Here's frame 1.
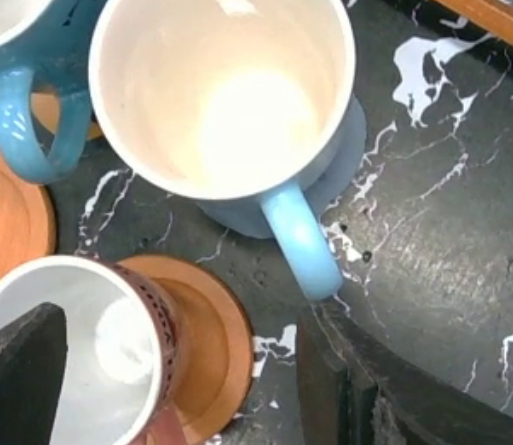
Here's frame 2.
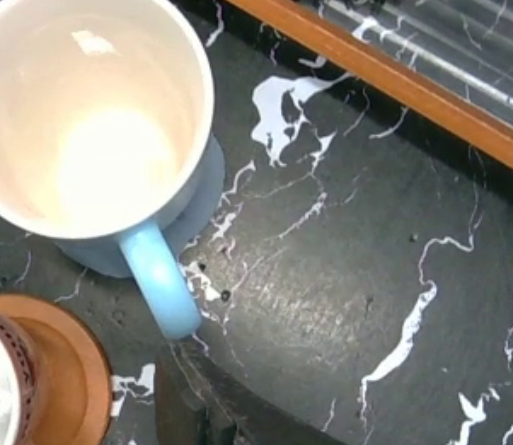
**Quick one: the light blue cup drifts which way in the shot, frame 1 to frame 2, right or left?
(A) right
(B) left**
B

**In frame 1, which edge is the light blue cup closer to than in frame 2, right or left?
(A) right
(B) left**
A

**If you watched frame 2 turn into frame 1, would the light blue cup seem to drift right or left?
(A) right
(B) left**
A

